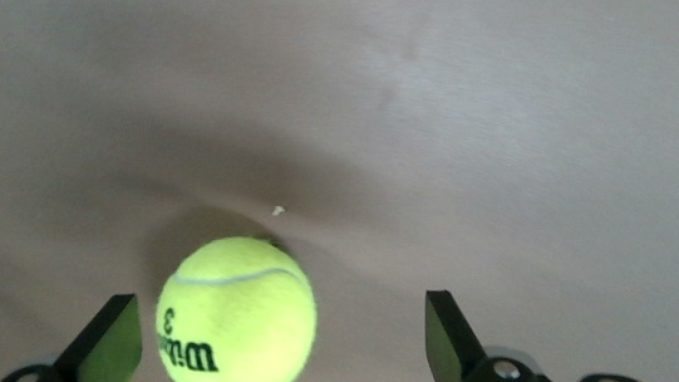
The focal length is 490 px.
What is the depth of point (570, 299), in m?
0.246
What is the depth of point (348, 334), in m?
0.246
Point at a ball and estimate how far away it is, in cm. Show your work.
Pixel: (239, 322)
Edges: (156, 323), (316, 323)
Apparent size = 316 - 156 = 160 px
True size ≈ 6.4 cm
Depth = focal length × true size / apparent size = 490 × 6.4 / 160 = 19.6 cm
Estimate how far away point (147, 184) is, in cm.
23.1
